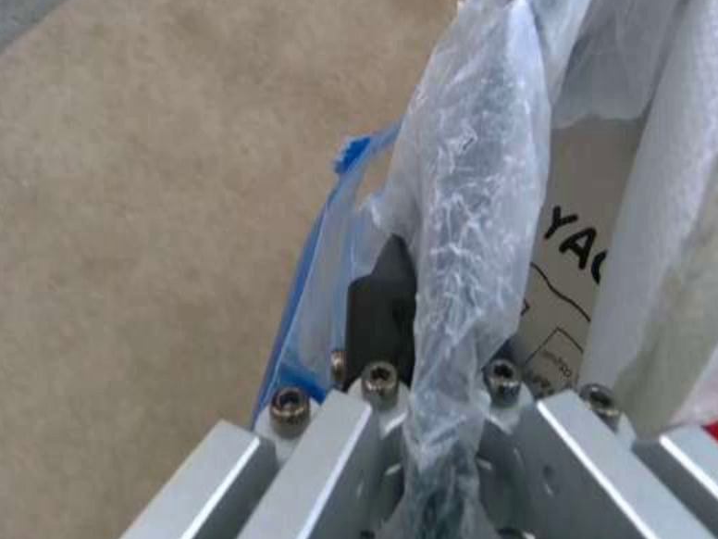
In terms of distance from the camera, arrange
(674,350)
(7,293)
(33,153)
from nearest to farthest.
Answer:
(674,350)
(7,293)
(33,153)

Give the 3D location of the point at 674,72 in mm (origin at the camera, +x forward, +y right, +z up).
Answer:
(137, 98, 46)

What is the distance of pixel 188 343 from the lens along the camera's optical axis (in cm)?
43.1

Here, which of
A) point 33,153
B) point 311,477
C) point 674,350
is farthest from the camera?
point 33,153

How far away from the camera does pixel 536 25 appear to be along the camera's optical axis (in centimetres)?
10.7

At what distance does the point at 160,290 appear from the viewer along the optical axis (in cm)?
45.3

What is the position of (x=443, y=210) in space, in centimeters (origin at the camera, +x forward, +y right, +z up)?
(10.4, 2.0, 1.0)

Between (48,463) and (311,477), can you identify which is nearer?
(311,477)

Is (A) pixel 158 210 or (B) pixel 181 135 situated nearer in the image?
(A) pixel 158 210

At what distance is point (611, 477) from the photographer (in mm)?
71

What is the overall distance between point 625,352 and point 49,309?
474mm

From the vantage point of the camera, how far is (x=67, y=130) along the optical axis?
0.54m

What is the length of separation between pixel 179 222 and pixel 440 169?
0.44 meters

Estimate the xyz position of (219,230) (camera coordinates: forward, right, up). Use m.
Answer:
(0.494, -0.150, 0.032)

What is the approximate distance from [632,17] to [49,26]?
71.6 cm

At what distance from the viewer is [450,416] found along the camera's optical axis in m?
0.10

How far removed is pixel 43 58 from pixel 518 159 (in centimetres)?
68.2

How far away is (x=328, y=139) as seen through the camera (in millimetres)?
574

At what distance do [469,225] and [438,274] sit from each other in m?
0.01

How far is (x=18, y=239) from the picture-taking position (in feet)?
1.51

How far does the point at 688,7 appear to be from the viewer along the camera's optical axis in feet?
0.45

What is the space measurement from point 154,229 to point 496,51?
0.46 m

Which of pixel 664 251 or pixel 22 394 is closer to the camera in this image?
pixel 664 251
